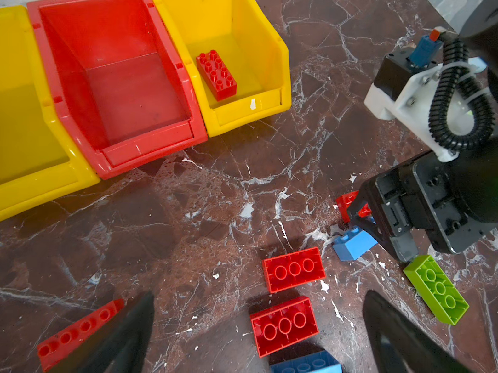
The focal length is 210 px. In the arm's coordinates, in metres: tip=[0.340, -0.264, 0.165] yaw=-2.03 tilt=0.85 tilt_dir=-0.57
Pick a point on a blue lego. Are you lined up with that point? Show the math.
Blue lego: pixel (357, 241)
Going straight down, the gripper lands at: (237, 287)
Gap right in the image ≈ 0.132 m
Gap up in the image ≈ 0.044 m
Image right, in the arm's axes = (cos(yaw), sin(yaw)) = (cos(-2.03), sin(-2.03)) = (-0.443, -0.896)
Image up, in the arm's axes = (-sin(yaw), cos(yaw)) = (0.896, -0.443)
Move = gap right · image right + gap up · image up = 0.132 · (-0.443, -0.896) + 0.044 · (0.896, -0.443) = (-0.019, -0.138) m
Target = tip + move = (0.340, -0.264) + (-0.019, -0.138) = (0.321, -0.402) m
Length of the move = √((-0.019)² + (-0.138)²) = 0.139 m
Lined up (within 0.02 m)? 0.139 ≥ 0.02, so no
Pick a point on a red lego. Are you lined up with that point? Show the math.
Red lego: pixel (291, 269)
Going straight down, the gripper lands at: (237, 287)
Gap right in the image ≈ 0.060 m
Gap up in the image ≈ 0.016 m
Image right, in the arm's axes = (cos(yaw), sin(yaw)) = (cos(-2.03), sin(-2.03)) = (-0.443, -0.896)
Image up, in the arm's axes = (-sin(yaw), cos(yaw)) = (0.896, -0.443)
Move = gap right · image right + gap up · image up = 0.060 · (-0.443, -0.896) + 0.016 · (0.896, -0.443) = (-0.012, -0.061) m
Target = tip + move = (0.340, -0.264) + (-0.012, -0.061) = (0.328, -0.325) m
Length of the move = √((-0.012)² + (-0.061)²) = 0.062 m
Lined up (within 0.02 m)? 0.062 ≥ 0.02, so no
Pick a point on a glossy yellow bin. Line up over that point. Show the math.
Glossy yellow bin: pixel (222, 23)
Going straight down, the gripper lands at: (237, 287)
Gap right in the image ≈ -0.035 m
Gap up in the image ≈ 0.349 m
Image right, in the arm's axes = (cos(yaw), sin(yaw)) = (cos(-2.03), sin(-2.03)) = (-0.443, -0.896)
Image up, in the arm's axes = (-sin(yaw), cos(yaw)) = (0.896, -0.443)
Move = gap right · image right + gap up · image up = -0.035 · (-0.443, -0.896) + 0.349 · (0.896, -0.443) = (0.328, -0.123) m
Target = tip + move = (0.340, -0.264) + (0.328, -0.123) = (0.668, -0.387) m
Length of the move = √(0.328² + (-0.123)²) = 0.350 m
Lined up before moving (within 0.02 m)? 0.350 ≥ 0.02, so no
